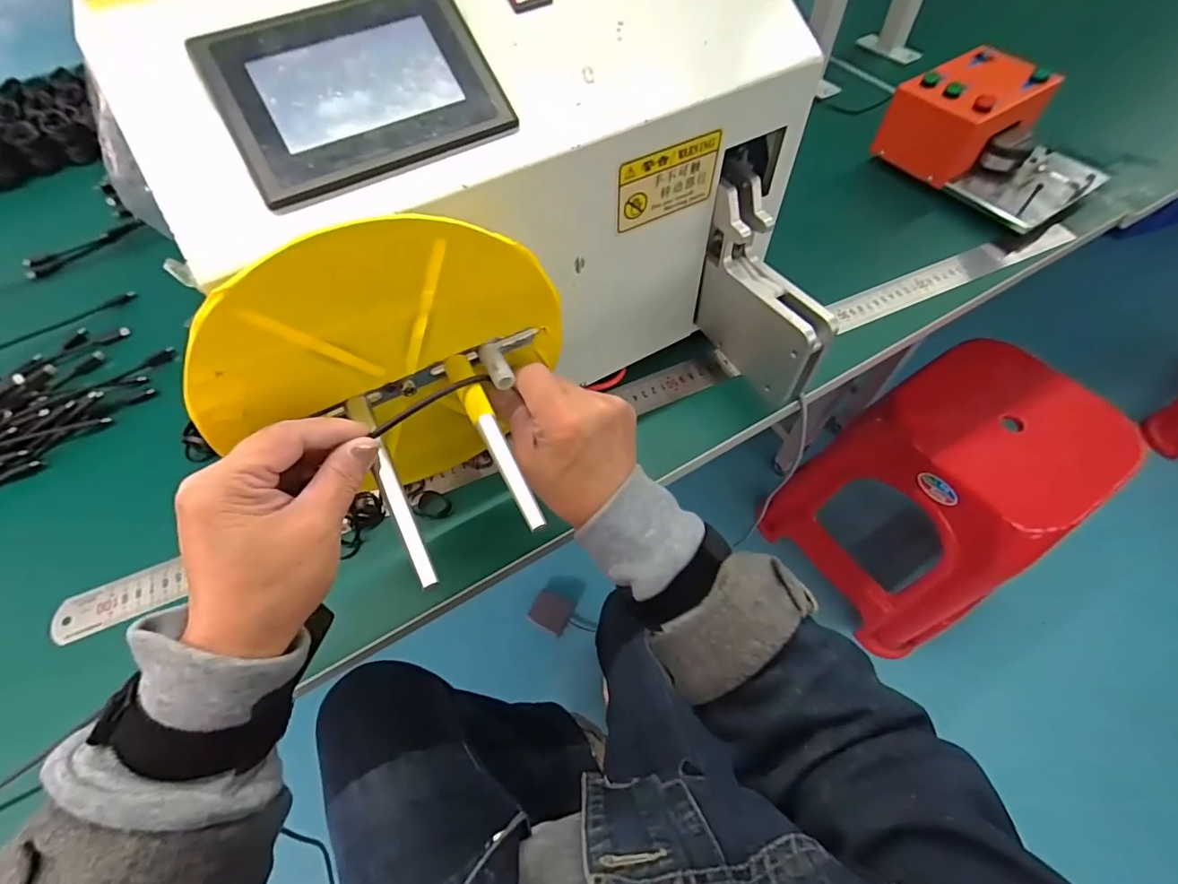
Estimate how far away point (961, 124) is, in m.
0.56
